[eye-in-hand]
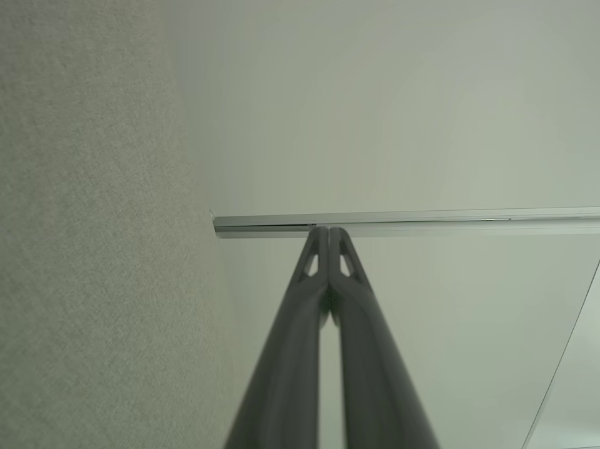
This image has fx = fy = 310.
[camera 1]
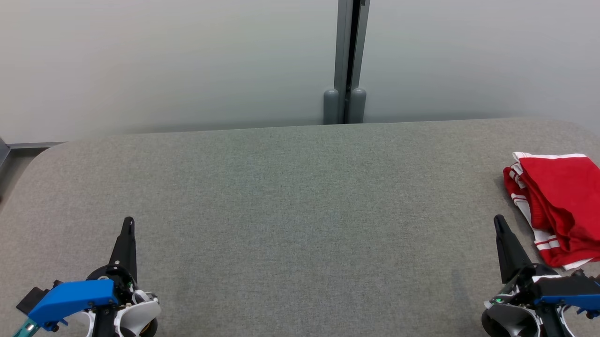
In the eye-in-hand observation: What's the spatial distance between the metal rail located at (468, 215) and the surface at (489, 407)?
77.3 cm.
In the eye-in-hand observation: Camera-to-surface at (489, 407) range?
100.6 cm.
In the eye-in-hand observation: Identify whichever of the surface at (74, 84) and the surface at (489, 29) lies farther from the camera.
The surface at (489, 29).
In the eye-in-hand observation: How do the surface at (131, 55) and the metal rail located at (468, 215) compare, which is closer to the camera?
The surface at (131, 55).
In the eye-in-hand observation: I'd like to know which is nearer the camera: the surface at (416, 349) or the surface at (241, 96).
The surface at (241, 96).
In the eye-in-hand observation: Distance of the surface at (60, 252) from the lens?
19.2 cm.
